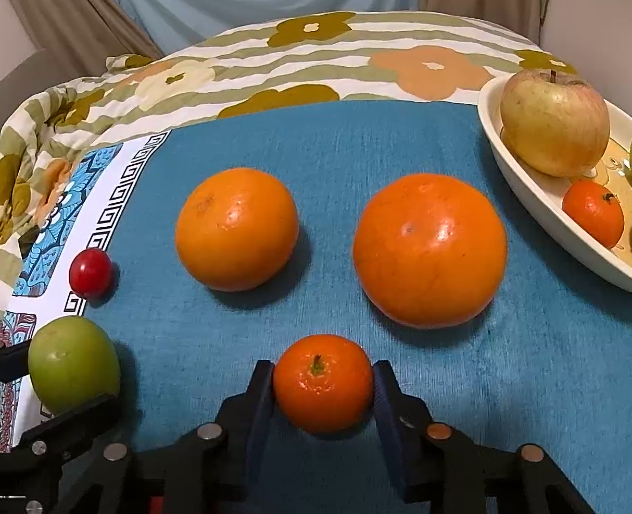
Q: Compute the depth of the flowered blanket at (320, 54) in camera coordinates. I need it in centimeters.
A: 70.6 centimeters.
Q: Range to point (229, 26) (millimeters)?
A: 1160 millimeters.
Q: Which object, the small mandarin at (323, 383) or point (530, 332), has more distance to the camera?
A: Point (530, 332).
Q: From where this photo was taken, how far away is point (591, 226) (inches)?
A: 4.4 inches.
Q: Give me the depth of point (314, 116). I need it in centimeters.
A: 23.6 centimeters.
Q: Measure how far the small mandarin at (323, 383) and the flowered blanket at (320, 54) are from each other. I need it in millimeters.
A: 831 millimeters.
